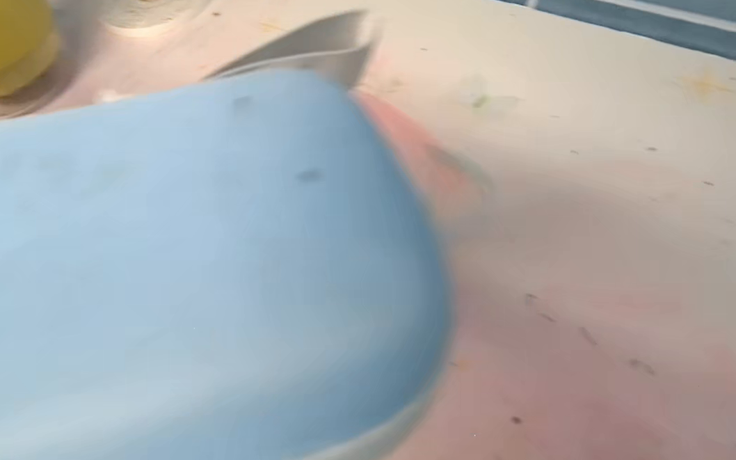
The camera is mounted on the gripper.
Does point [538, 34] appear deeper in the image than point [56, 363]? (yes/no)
Yes
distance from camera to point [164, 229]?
8.5 centimetres
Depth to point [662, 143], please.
36.4 centimetres
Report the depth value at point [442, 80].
39.1 centimetres
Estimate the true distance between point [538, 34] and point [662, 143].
12.6 centimetres
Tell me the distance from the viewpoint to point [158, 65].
39.3 centimetres
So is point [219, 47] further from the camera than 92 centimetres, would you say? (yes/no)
No
